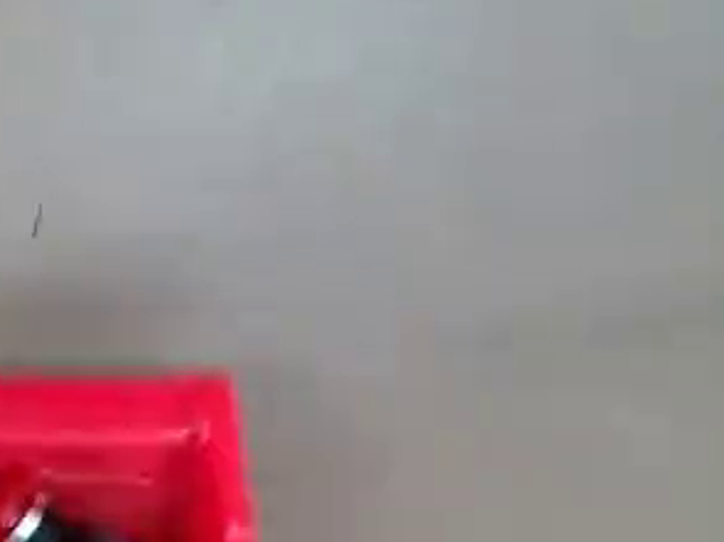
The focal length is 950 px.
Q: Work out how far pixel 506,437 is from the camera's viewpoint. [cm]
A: 40.3 cm
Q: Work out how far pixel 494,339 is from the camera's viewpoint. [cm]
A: 39.7 cm
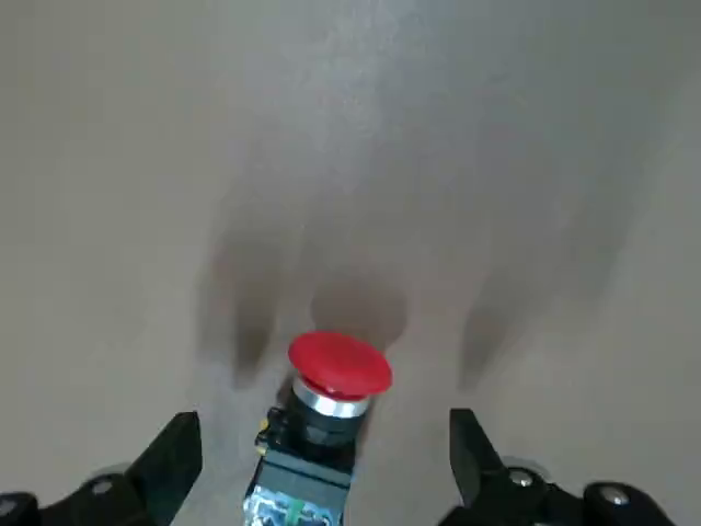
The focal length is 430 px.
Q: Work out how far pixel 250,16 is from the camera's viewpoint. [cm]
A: 15.5 cm
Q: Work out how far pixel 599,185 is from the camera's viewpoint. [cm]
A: 15.7 cm
